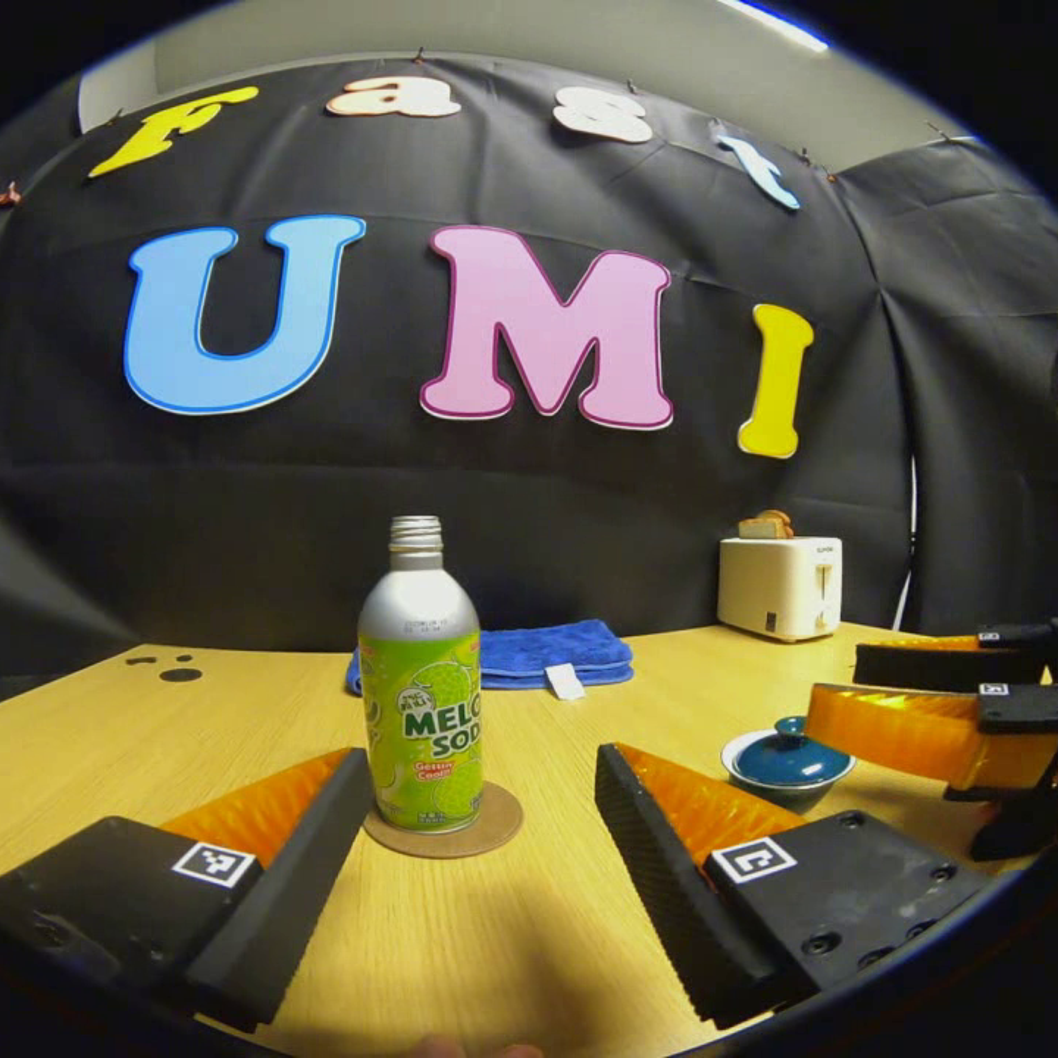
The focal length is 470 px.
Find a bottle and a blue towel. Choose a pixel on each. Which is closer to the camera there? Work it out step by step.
Bottle: at (418, 626), depth ≈ 18.8 cm
Blue towel: at (522, 648), depth ≈ 51.8 cm
Depths: 18.8 < 51.8
Closer to the camera: bottle
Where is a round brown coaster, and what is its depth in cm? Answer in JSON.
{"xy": [490, 832], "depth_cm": 20.6}
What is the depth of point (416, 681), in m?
0.189
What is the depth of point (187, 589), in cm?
48.0
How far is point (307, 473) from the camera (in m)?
0.477
